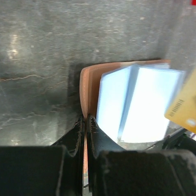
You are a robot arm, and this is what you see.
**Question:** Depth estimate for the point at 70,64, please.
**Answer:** 13 centimeters

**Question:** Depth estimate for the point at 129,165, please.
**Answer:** 3 centimeters

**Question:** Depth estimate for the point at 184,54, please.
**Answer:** 27 centimeters

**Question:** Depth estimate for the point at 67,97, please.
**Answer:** 14 centimeters

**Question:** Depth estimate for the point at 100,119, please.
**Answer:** 15 centimeters

